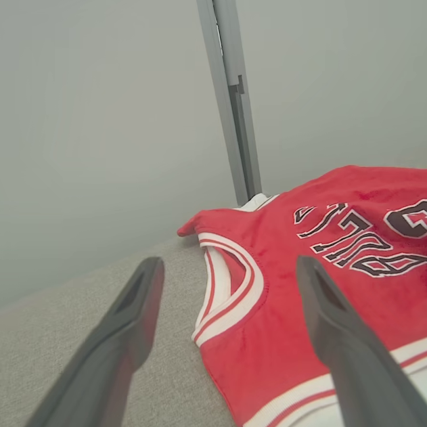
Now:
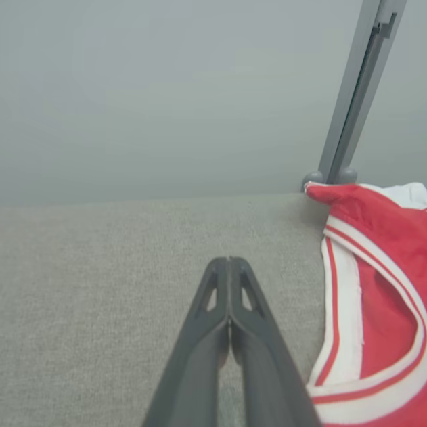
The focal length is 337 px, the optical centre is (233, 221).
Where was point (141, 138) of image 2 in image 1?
[82, 230]
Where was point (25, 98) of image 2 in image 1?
out of view
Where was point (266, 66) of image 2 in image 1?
[160, 143]
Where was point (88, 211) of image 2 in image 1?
[43, 291]
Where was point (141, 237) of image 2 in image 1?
[83, 292]
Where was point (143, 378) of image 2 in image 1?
hidden
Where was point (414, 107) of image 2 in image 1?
[291, 131]
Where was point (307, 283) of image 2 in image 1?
[199, 277]
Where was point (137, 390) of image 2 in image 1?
hidden
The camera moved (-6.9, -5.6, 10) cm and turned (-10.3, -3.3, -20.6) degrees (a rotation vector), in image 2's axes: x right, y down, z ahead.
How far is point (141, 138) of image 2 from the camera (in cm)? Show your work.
Same point in image 1: (82, 230)
Lens distortion: small
Corrected for the turn = (82, 230) rotated by (10.3, 3.3, 20.6) degrees = (118, 120)
Disparity in x = 118 − 141 = -23 px
Pixels from centre = 118 − 233 = -115 px
Depth = (focal length × move right − pixels from centre × move ahead) ÷ disparity = (337 × (-6.9) − (-115) × 10) ÷ (-23) = (-2325.3 − (-1150)) ÷ (-23) = -1175.3 ÷ (-23) = 51.1 cm
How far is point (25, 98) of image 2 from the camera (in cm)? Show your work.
Same point in image 1: out of view, so can't triangulate
Depth by eye ≈ 44.3 cm
